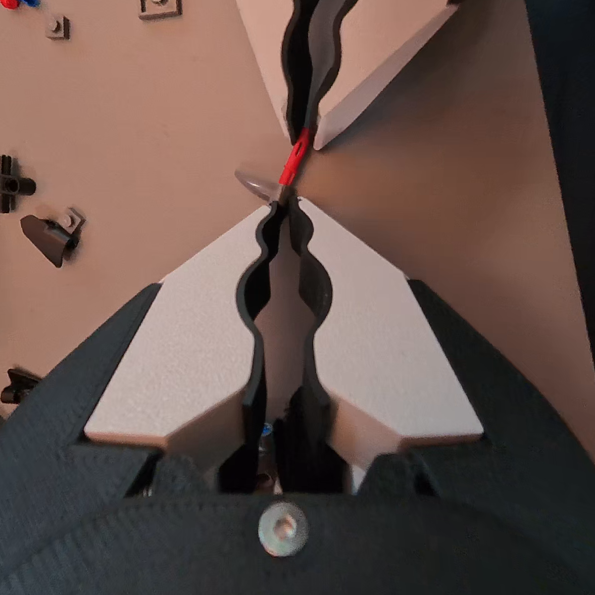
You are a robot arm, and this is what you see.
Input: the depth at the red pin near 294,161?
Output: Approx. 14 cm
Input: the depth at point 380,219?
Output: Approx. 15 cm
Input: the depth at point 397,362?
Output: Approx. 8 cm
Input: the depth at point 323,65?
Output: Approx. 14 cm
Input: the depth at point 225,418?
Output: Approx. 7 cm
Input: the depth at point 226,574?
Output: Approx. 5 cm
